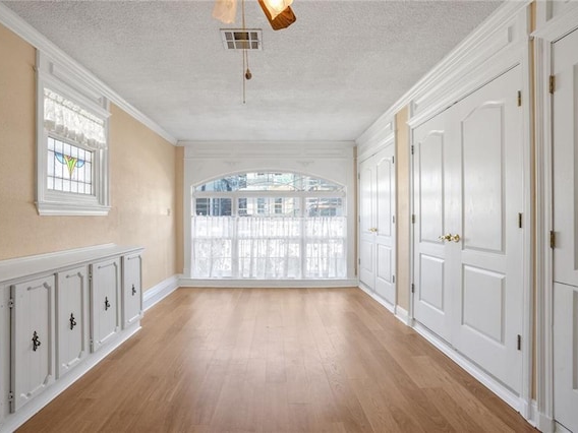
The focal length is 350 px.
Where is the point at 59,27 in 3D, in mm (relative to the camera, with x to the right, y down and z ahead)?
(-1723, -1416, 2601)

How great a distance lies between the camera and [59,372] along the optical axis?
2.43 m

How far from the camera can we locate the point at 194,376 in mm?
2735

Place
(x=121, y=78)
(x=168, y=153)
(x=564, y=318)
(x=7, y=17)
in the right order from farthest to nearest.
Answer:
(x=168, y=153), (x=121, y=78), (x=7, y=17), (x=564, y=318)

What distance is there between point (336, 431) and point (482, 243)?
1717 millimetres

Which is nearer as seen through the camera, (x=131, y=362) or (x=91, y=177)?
(x=131, y=362)

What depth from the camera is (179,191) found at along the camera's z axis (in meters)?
6.35

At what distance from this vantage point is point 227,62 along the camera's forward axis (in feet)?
10.4

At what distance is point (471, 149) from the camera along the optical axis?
2.85 meters

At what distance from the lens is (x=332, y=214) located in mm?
6527

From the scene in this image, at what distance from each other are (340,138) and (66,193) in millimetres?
4383

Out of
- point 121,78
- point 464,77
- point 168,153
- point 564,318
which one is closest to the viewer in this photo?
point 564,318

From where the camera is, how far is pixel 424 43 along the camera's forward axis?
289 cm

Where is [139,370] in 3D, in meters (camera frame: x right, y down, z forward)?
(-1.22, 1.26, 2.84)

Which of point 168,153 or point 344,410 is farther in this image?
point 168,153

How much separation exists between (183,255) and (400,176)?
3986mm

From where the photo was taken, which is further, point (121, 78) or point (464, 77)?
point (121, 78)

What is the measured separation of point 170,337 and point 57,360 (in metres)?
1.29

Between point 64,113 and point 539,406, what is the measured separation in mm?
4143

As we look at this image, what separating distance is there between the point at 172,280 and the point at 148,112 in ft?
9.26

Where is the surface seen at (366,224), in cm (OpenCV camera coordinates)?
(129, 13, 588)

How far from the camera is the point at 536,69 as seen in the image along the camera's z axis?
7.09ft

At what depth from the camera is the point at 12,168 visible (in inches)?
97.9
